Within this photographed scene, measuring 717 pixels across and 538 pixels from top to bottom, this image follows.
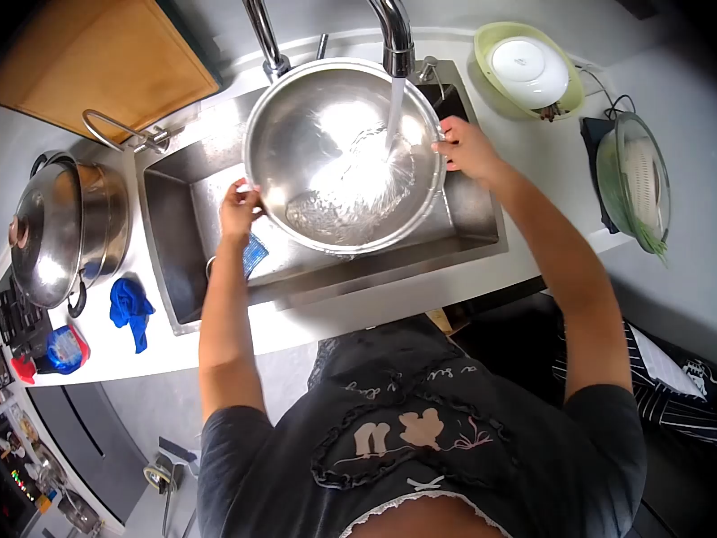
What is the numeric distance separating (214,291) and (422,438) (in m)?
0.315

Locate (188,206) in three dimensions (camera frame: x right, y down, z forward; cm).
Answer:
(-45.5, -17.3, 62.6)

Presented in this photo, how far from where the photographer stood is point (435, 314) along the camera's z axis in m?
1.122

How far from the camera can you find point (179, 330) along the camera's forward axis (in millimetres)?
481

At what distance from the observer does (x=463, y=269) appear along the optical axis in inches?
20.65

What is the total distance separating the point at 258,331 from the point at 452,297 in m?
0.400

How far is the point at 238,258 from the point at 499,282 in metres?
0.495

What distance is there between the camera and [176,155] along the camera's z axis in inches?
21.62

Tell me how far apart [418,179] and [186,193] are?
598 mm

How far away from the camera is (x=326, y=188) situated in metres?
0.499

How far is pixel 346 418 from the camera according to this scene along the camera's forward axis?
0.791 ft

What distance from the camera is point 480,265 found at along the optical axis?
52.3cm

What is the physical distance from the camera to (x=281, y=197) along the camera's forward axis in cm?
47.2

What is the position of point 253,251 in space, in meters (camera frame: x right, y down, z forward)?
(-0.265, -0.046, 0.657)

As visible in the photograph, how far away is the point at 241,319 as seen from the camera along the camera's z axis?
35.2 centimetres

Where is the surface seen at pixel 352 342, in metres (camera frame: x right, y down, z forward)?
(-0.011, 0.129, 0.474)
